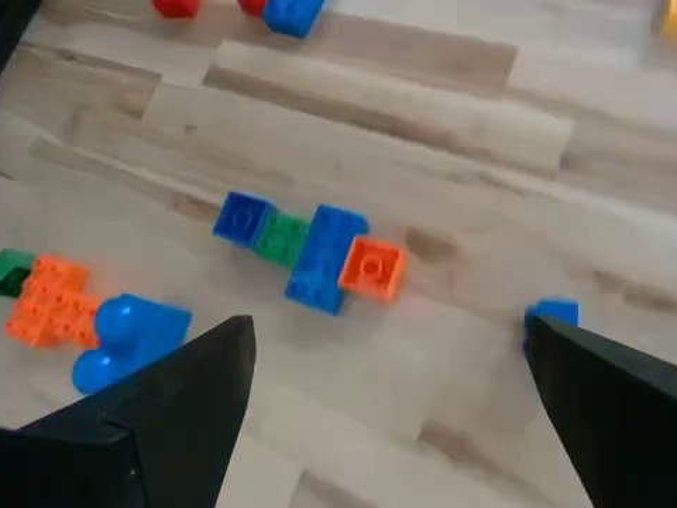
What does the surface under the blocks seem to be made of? Light-coloured wood
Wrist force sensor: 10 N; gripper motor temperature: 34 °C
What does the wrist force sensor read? 10 N
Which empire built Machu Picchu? Machu Picchu was built by the Inca Empire.
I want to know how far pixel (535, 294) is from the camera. Around 10.6 inches
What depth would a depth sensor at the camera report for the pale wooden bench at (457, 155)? Around 11.9 inches
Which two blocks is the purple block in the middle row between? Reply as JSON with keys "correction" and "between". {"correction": "the block between two others in the middle row is green, not purple", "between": ["blue", "blue"]}
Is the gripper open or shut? Open
